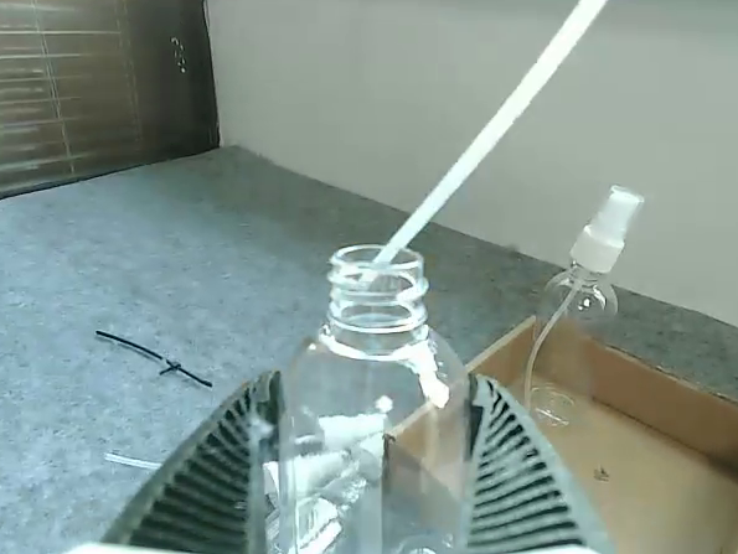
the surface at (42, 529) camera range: 273 mm
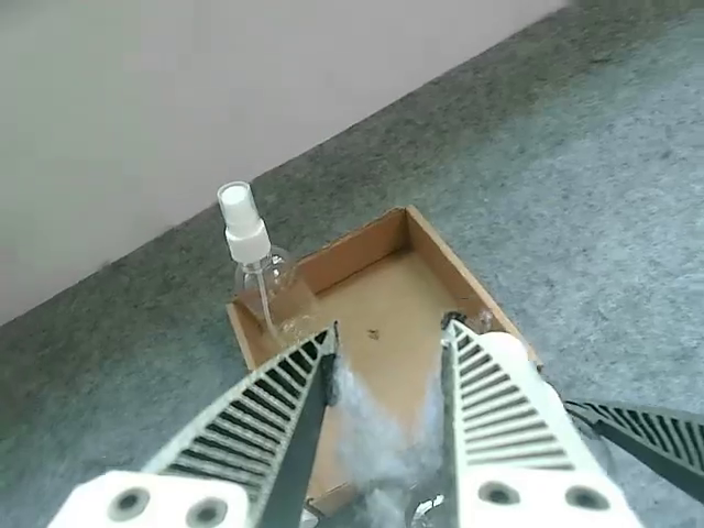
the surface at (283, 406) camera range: 105 mm
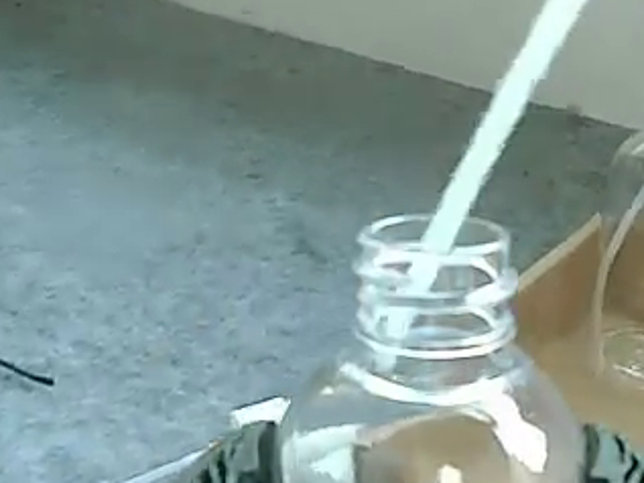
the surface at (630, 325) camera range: 314 mm
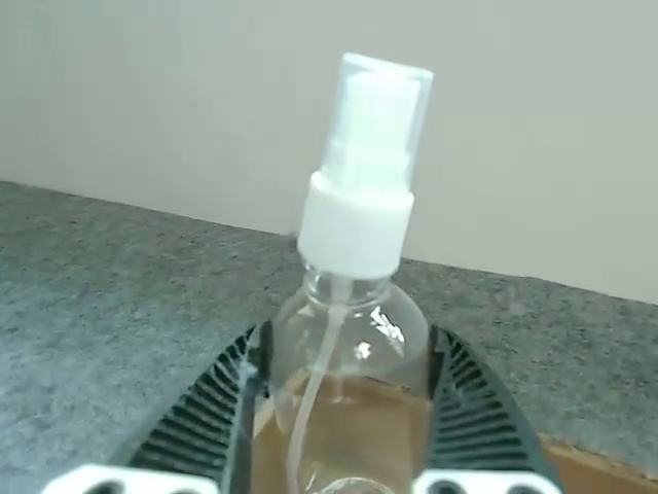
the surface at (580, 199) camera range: 257 mm
